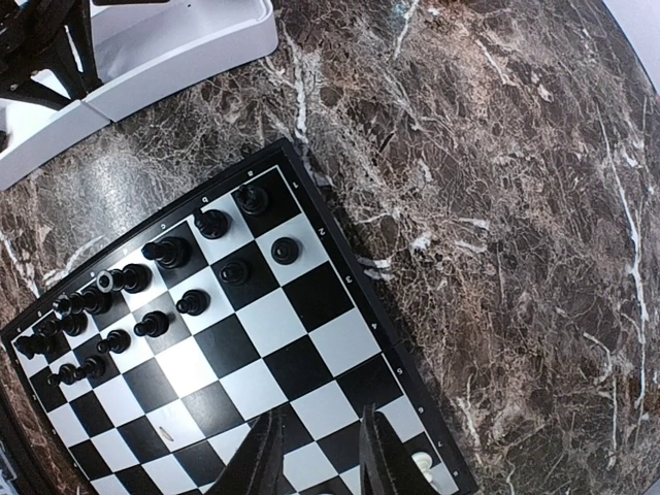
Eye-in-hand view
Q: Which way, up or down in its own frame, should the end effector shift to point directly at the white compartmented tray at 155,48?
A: Up.
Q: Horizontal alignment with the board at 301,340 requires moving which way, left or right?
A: Left.
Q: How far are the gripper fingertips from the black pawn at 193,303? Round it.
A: 0.13 metres.
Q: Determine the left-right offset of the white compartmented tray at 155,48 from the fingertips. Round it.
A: Left: 0.13 metres.
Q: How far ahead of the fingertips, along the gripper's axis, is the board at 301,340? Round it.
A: 0.10 metres.
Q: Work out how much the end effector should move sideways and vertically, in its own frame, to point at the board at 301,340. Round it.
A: Left: 0.01 metres; down: 0.05 metres.
